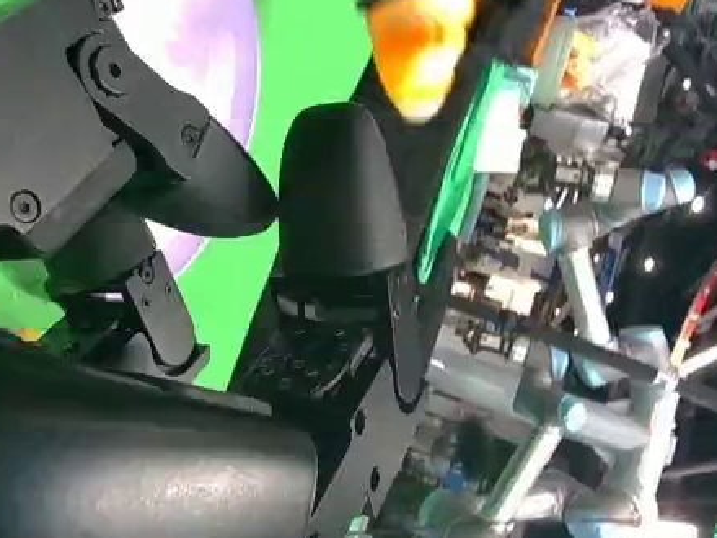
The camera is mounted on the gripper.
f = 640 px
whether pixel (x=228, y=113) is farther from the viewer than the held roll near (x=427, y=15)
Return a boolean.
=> True
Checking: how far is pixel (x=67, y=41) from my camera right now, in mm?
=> 88 millimetres
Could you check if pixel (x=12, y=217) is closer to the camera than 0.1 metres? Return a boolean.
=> True
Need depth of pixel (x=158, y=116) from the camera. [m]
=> 0.104 metres
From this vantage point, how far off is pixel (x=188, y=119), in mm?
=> 112 millimetres
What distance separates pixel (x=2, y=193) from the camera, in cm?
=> 7.7 centimetres
